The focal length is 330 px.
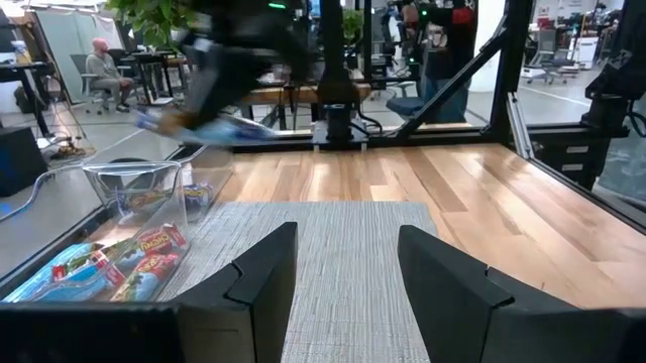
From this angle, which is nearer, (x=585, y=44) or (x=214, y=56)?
(x=214, y=56)

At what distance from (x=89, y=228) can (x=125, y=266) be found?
17.4 cm

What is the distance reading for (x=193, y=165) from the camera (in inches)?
18.61

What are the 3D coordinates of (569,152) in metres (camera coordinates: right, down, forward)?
(0.570, -0.073, 0.754)

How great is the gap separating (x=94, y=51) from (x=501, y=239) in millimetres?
5162

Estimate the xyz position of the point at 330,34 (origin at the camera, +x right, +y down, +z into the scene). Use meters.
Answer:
(0.010, -0.291, 0.633)

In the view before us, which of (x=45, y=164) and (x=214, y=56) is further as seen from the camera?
(x=45, y=164)

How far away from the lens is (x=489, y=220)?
0.445 m

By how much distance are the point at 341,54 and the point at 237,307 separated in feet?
2.172

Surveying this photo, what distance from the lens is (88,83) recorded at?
416.6cm

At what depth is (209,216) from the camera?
502 millimetres

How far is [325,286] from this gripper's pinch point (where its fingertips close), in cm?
25.2

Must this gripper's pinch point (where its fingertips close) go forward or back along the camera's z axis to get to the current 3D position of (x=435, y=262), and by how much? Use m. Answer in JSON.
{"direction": "back", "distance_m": 0.030}

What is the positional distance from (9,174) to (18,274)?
11.533ft

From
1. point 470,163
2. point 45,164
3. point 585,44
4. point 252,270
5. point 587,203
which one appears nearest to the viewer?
point 252,270

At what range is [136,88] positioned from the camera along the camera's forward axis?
4.377 meters

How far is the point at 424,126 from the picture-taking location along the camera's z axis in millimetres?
776

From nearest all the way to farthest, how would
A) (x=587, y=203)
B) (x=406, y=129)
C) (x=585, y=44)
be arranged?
(x=587, y=203) → (x=406, y=129) → (x=585, y=44)

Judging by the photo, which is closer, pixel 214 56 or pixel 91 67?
pixel 214 56

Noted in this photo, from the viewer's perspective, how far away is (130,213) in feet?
1.574

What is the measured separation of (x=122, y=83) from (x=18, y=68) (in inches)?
40.59

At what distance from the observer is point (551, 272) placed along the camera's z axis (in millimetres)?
346

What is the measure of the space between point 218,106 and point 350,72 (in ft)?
1.481

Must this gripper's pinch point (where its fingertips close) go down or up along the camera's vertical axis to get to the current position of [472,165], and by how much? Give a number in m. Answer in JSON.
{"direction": "up", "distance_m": 0.054}

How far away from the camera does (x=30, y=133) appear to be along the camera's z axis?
309.3cm

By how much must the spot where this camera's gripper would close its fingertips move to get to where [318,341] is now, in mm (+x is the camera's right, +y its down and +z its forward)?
(-16, 118, 173)

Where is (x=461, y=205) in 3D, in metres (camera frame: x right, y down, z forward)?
(0.204, 0.032, 0.487)
